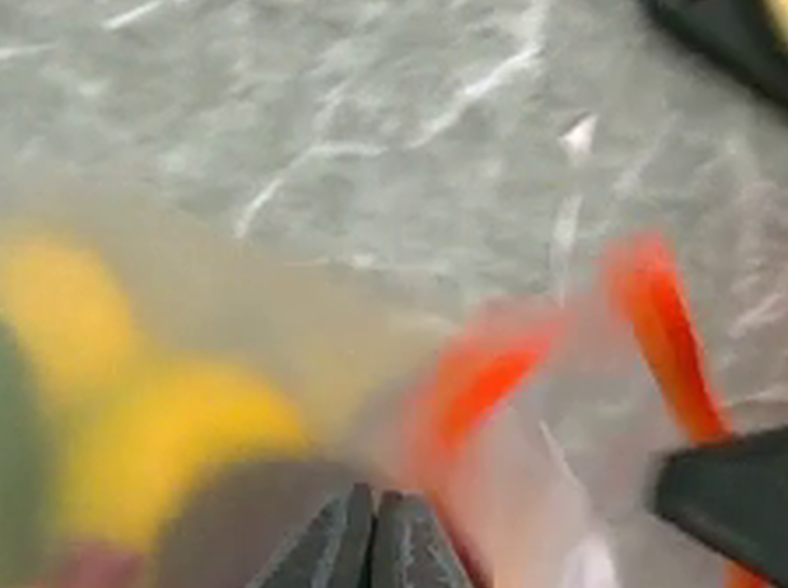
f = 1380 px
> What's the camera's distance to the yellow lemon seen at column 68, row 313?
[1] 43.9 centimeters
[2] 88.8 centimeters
1
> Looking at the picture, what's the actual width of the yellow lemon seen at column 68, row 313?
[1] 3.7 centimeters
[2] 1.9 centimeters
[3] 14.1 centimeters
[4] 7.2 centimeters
1
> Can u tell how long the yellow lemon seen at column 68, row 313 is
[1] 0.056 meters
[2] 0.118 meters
1
